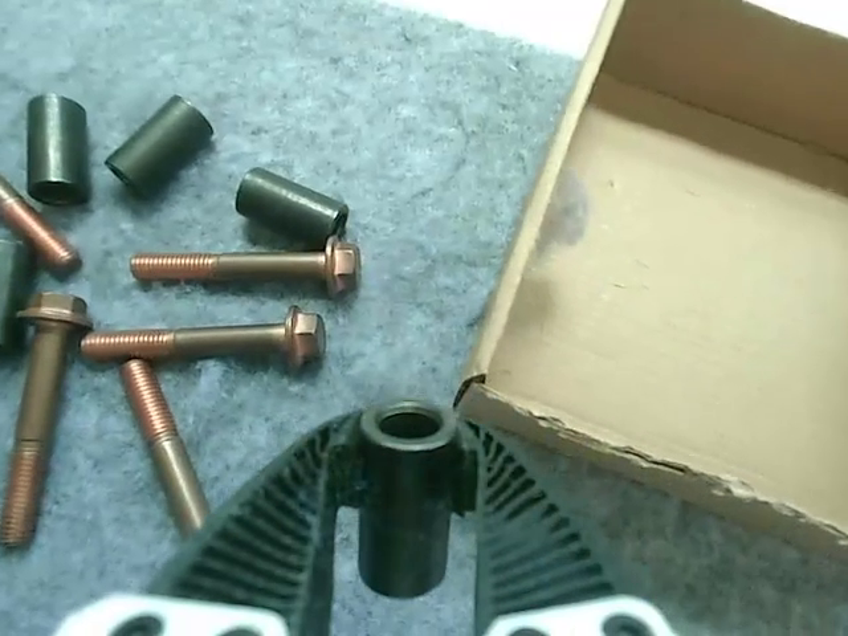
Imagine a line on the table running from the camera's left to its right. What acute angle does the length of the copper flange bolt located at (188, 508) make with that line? approximately 62 deg
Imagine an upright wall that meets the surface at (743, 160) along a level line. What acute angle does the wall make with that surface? approximately 89 deg
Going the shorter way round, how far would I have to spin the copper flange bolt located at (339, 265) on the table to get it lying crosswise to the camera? approximately 3 deg
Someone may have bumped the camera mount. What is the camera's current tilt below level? approximately 71 deg
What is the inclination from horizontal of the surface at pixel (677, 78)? approximately 88 deg
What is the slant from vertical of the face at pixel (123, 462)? approximately 90 deg
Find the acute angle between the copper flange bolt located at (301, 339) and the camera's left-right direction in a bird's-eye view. approximately 2 deg
